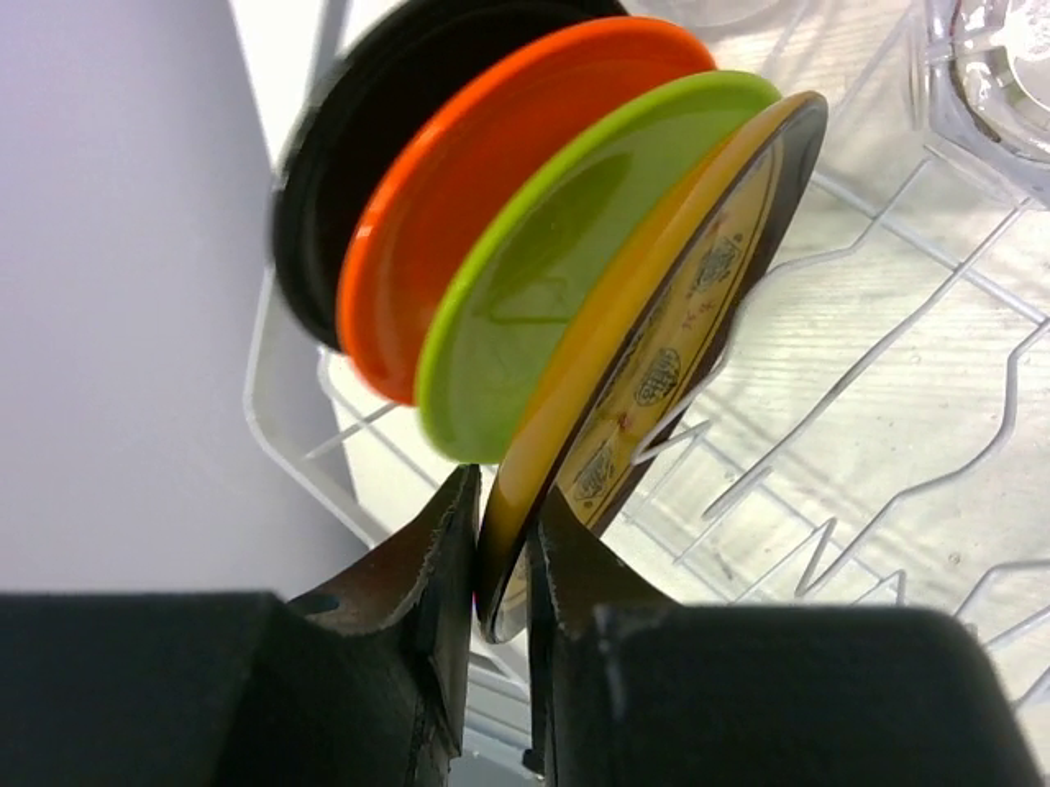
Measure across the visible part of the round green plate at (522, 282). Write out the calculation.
True span ≈ 11.9 cm
Opposite edges: (425, 431), (700, 74)
Apparent span = √((700 - 425)² + (431 - 74)²) = 451 px
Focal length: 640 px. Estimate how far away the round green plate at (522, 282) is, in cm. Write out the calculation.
Distance = focal length × true span / apparent span = 640 × 11.9 / 451 = 16.9 cm
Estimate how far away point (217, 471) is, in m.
0.418
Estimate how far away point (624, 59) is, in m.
0.166
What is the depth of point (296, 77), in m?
0.348
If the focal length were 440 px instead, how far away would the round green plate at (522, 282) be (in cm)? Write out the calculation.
Distance = focal length × true span / apparent span = 440 × 11.9 / 451 = 11.6 cm
